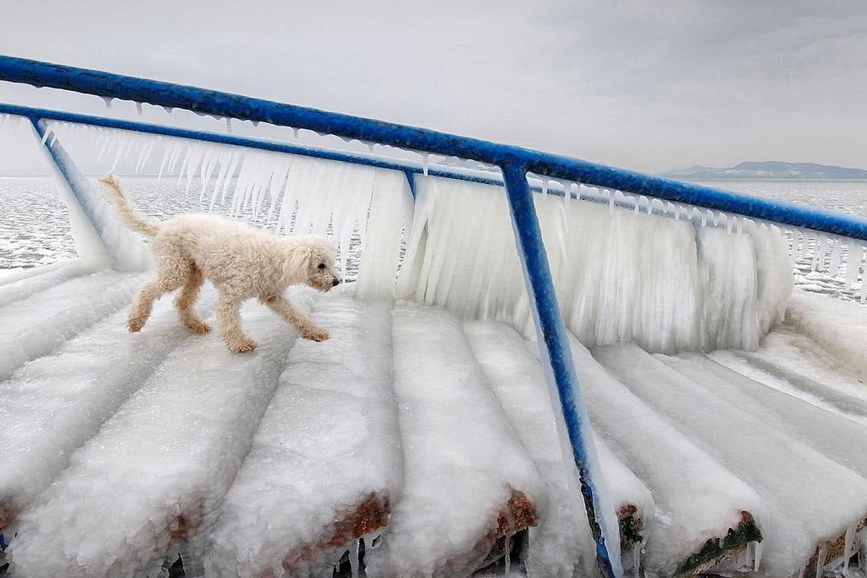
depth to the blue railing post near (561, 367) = 1.177 m
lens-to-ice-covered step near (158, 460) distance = 1.177 m
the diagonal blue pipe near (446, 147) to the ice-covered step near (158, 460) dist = 0.906 m
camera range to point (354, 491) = 1.130 m
